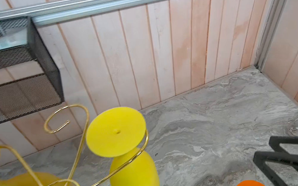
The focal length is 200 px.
[request] As seen in the photo, which lies farther from the camera: the surface at (106, 38) or the surface at (154, 169)?
[reply] That's the surface at (106, 38).
[request] How far apart, point to point, are the surface at (186, 66) and the surface at (167, 160)?
[reply] About 318 mm, straight-line.
[request] Between the surface at (92, 123) and the surface at (167, 160), which is further from where the shot was taken?
[reply] The surface at (167, 160).
[request] How far do you reckon the surface at (92, 123) is from the surface at (154, 169)?
[reply] About 136 mm apart.
